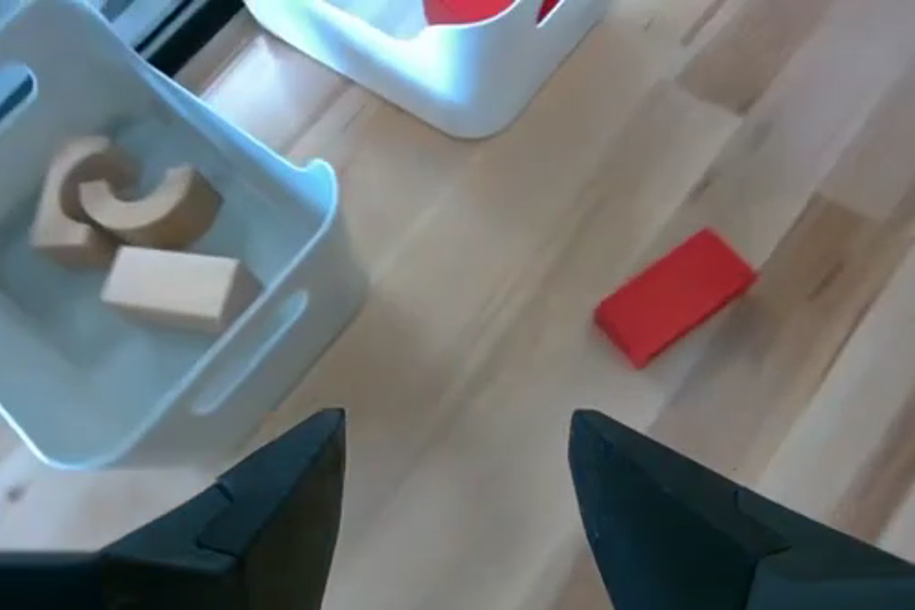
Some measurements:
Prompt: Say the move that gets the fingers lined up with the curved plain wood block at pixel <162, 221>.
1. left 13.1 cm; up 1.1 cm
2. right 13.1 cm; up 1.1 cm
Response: 1. left 13.1 cm; up 1.1 cm

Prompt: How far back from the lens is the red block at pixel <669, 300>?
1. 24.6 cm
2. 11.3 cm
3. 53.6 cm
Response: 1. 24.6 cm

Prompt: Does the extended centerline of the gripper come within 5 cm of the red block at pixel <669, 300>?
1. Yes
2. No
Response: 2. No

